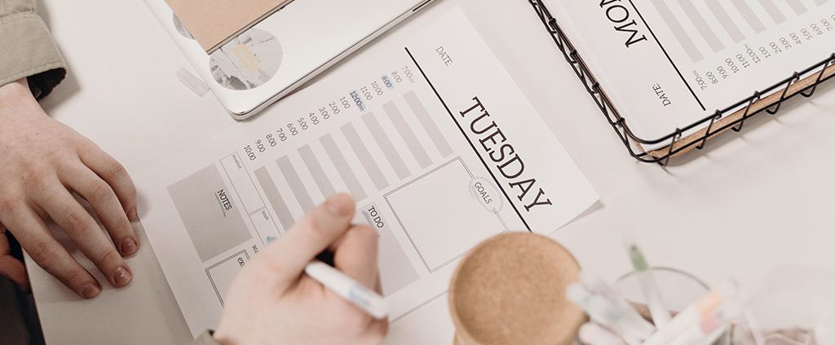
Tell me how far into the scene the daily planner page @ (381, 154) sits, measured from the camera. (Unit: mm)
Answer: About 673 mm
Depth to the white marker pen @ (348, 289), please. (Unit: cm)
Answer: About 51.9 cm
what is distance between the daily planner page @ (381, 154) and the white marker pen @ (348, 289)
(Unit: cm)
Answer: About 17.3 cm
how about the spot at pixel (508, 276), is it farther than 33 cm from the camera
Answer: Yep
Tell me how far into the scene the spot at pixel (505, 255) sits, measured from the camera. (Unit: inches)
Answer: About 20.8 in
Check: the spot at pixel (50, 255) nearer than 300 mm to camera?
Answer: Nope
